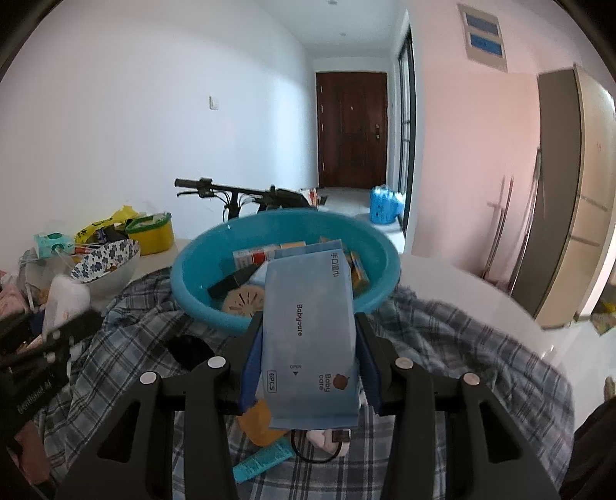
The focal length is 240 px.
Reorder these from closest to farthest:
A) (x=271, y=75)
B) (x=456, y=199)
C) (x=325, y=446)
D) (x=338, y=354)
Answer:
(x=338, y=354) → (x=325, y=446) → (x=456, y=199) → (x=271, y=75)

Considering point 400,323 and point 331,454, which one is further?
point 400,323

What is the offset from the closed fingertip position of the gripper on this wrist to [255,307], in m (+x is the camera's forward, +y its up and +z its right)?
(0.207, -0.037, -0.076)

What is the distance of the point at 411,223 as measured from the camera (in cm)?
159.9

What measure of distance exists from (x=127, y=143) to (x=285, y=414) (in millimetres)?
1083

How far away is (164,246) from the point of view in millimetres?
580

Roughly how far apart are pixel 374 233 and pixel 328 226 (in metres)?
0.105

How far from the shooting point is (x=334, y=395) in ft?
0.270

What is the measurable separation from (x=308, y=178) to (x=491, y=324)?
3.476m

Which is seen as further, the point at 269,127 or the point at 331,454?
the point at 269,127

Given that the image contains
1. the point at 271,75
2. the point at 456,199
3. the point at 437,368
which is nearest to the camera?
the point at 437,368

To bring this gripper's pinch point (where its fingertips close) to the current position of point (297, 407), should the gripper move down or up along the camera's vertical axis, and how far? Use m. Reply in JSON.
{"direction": "down", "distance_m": 0.026}

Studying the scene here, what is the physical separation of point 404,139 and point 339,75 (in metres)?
1.891

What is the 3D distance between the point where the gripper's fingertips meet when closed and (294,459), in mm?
168

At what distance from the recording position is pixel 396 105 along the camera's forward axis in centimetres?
257.9

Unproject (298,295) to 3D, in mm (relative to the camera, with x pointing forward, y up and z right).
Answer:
(109, -17, -4)

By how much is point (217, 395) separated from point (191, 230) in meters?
1.312

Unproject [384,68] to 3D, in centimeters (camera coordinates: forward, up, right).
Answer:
(280.0, 310.3, 128.0)

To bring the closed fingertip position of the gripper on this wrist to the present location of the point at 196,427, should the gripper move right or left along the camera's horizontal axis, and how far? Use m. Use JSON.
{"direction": "left", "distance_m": 0.030}

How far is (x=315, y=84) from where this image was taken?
10.545 feet

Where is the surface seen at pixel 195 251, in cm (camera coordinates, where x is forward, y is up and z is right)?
(37.2, 1.0, -19.0)

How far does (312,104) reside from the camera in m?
3.201

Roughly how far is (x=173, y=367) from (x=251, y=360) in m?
0.267

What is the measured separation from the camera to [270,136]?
2005 millimetres

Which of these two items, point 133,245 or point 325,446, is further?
point 133,245

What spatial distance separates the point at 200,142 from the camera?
3.729 ft

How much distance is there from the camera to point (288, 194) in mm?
871
